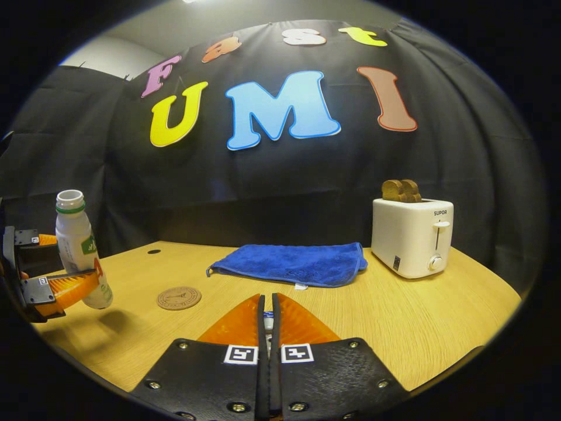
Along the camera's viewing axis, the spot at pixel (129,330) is 15.3 cm out.
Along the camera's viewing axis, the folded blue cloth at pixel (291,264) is 39.5 cm out.
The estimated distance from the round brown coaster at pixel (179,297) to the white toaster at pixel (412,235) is 45.8 cm.
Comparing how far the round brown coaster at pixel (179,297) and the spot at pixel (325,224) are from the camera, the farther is the spot at pixel (325,224).
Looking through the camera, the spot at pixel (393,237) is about 34.0 cm away.
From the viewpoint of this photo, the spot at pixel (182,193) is 64.0 cm away.
